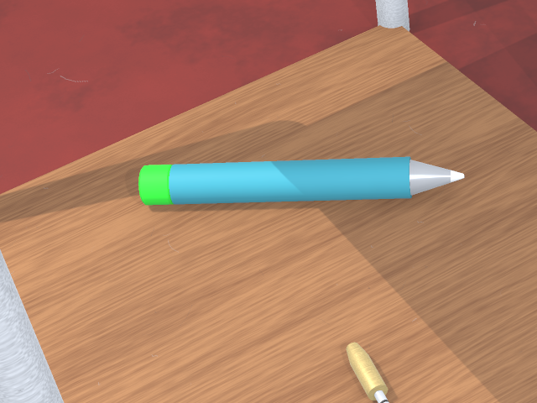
Relative to the camera, the surface at (436, 230) sits at a depth of 497 mm.
The marker at (289, 180) lies at roughly 511 mm from the camera.
The camera's distance to the surface at (362, 32) is greater than its distance to the surface at (315, 358) by 169 mm.
Relative to the camera, the surface at (295, 351) sits at a depth of 459 mm.
From the lens, the surface at (308, 232) is about 507 mm away.
The distance between the lens and the surface at (409, 192) is 505 mm.
The distance of the marker at (289, 180) from the surface at (362, 32) is about 144 mm.
The surface at (295, 351) and the surface at (211, 118) sit about 158 mm from each other.
